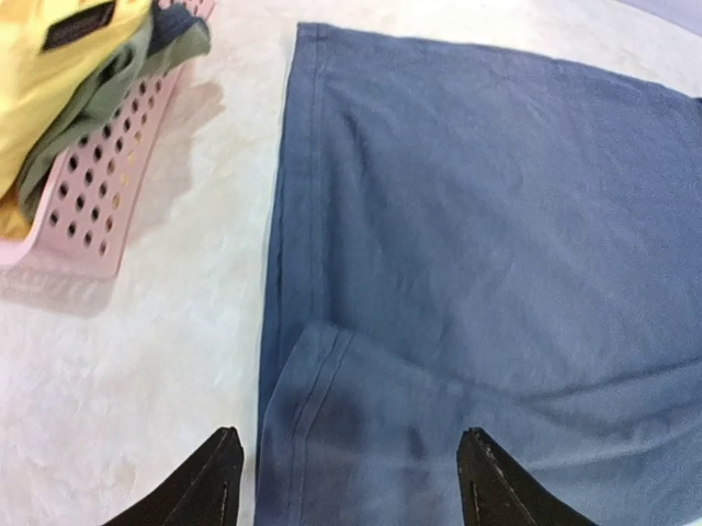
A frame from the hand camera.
Prompt: Is the hand placed to the right of the basket at pixel [77, 238]?
Response: Yes

Prompt: gripper too close to the navy cloth at pixel [486, 254]. which way should it move sideways, left or right?
Response: Left

